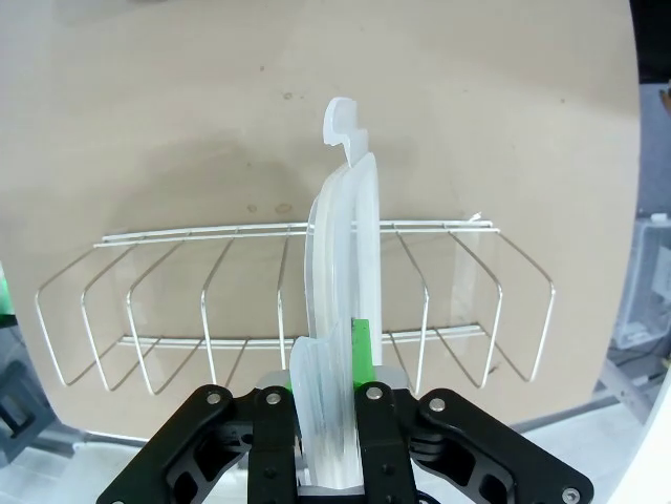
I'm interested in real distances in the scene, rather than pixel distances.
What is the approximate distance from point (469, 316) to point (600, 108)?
20.9 centimetres

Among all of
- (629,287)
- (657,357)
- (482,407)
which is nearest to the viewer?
(482,407)

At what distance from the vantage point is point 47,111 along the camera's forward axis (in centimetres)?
22.6

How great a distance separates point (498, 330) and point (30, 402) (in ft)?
6.311

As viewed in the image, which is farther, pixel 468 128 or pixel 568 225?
pixel 568 225

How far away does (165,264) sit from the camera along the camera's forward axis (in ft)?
0.881

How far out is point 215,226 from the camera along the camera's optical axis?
262 mm

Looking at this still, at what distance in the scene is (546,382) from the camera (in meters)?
0.323

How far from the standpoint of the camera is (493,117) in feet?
0.806

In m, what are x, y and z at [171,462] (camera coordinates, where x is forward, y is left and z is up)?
(0.078, 0.040, -0.049)

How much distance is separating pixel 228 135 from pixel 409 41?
140mm

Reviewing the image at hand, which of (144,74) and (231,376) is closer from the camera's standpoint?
(144,74)

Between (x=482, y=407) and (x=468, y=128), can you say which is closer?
(x=468, y=128)

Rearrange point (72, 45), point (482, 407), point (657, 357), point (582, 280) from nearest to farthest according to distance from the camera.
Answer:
point (72, 45) → point (582, 280) → point (482, 407) → point (657, 357)

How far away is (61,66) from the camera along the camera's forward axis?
8.48 inches

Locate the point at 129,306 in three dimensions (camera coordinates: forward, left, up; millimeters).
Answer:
(274, 166, -37)

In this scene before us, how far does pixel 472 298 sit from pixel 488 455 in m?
0.221

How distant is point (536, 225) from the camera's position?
27.2 cm

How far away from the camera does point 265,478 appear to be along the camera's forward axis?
0.075m

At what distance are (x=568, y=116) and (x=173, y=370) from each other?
1.263ft

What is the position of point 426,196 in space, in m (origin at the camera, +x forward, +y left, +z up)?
(0.262, -0.064, 0.045)

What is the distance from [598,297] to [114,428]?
49.4cm

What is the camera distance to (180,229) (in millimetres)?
261
